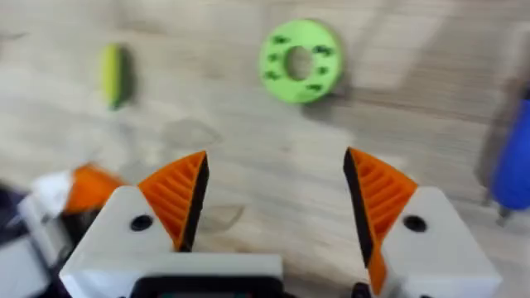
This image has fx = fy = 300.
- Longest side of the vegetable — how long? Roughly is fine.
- 90 millimeters
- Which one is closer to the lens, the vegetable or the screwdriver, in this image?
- The screwdriver
